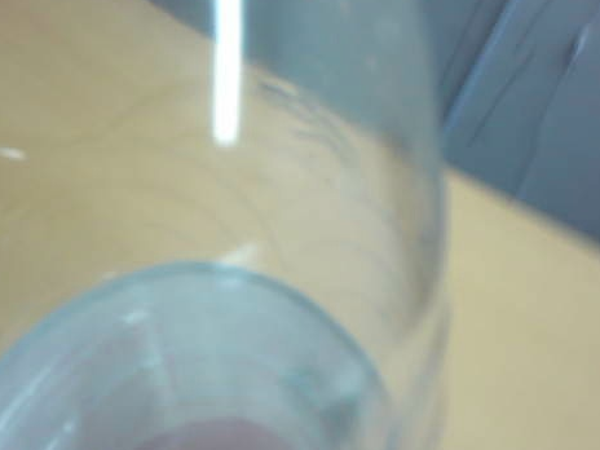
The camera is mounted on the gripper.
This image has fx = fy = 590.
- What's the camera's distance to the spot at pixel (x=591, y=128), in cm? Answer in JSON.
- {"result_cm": 168.1}
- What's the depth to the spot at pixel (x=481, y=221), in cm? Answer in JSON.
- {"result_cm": 57.6}
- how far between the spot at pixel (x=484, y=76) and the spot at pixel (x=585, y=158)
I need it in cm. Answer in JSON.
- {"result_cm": 36.4}
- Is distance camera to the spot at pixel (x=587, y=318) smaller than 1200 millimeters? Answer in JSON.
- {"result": true}
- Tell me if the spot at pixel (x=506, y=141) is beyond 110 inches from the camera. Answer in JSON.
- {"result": false}
